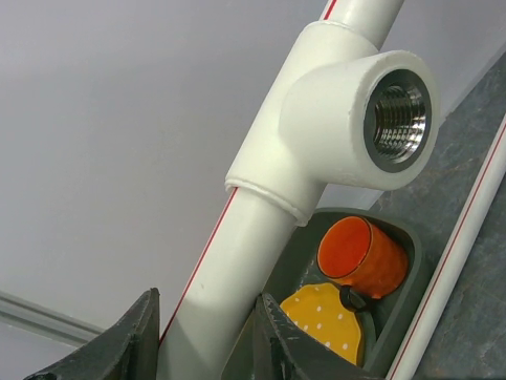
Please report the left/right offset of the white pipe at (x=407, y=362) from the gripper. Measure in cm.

Right: 22.1 cm.

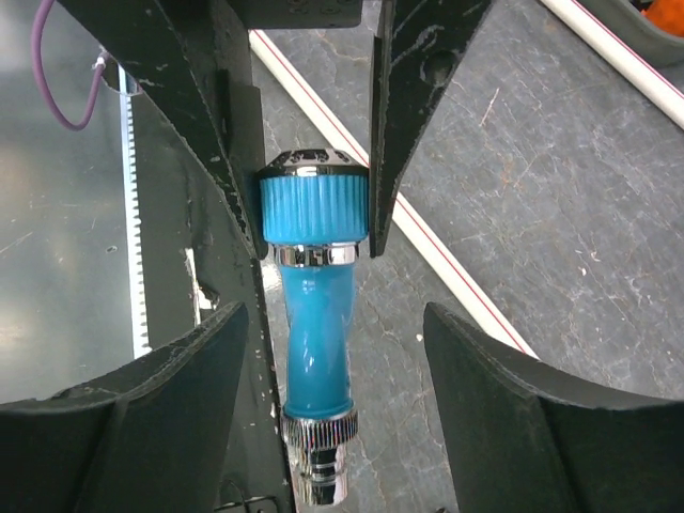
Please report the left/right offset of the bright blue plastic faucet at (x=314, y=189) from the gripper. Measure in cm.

Left: 0.6 cm.

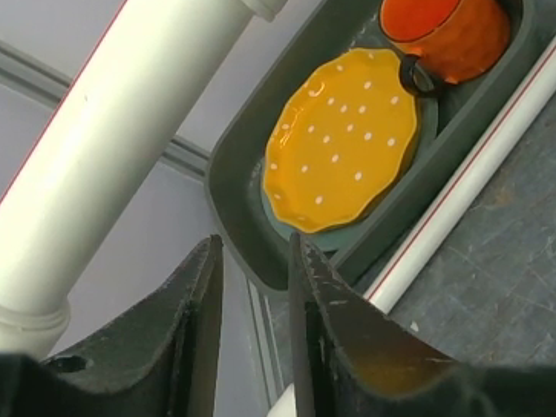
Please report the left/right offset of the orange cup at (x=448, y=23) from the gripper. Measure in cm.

Right: 15.2 cm.

